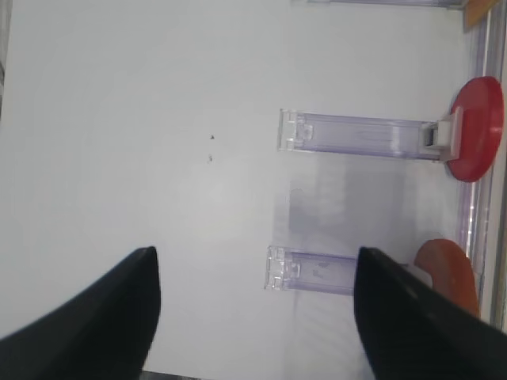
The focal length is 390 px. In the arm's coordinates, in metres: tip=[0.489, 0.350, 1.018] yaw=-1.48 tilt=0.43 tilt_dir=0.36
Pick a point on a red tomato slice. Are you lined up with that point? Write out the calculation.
Red tomato slice: pixel (478, 126)
Going straight down, the gripper lands at: (284, 211)
Error right in the image ≈ 0.142 m
Error up in the image ≈ 0.065 m
Image right, in the arm's axes = (cos(yaw), sin(yaw)) = (cos(-1.48), sin(-1.48)) = (0.091, -0.996)
Image up, in the arm's axes = (-sin(yaw), cos(yaw)) = (0.996, 0.091)
Move = error right · image right + error up · image up = 0.142 · (0.091, -0.996) + 0.065 · (0.996, 0.091) = (0.078, -0.136) m
New position = tip + move = (0.489, 0.350) + (0.078, -0.136) = (0.567, 0.214) m
Distance to move = √(0.078² + (-0.136)²) = 0.157 m
Lined up (within 0.02 m)? 0.157 ≥ 0.02, so no
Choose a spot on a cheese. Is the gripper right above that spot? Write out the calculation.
Cheese: pixel (478, 13)
Going straight down, the gripper lands at: (284, 211)
Error right in the image ≈ 0.162 m
Error up in the image ≈ 0.165 m
Image right, in the arm's axes = (cos(yaw), sin(yaw)) = (cos(-1.48), sin(-1.48)) = (0.091, -0.996)
Image up, in the arm's axes = (-sin(yaw), cos(yaw)) = (0.996, 0.091)
Move = error right · image right + error up · image up = 0.162 · (0.091, -0.996) + 0.165 · (0.996, 0.091) = (0.179, -0.146) m
New position = tip + move = (0.489, 0.350) + (0.179, -0.146) = (0.668, 0.204) m
Distance to move = √(0.179² + (-0.146)²) = 0.231 m
Lined up (within 0.02 m)? 0.231 ≥ 0.02, so no
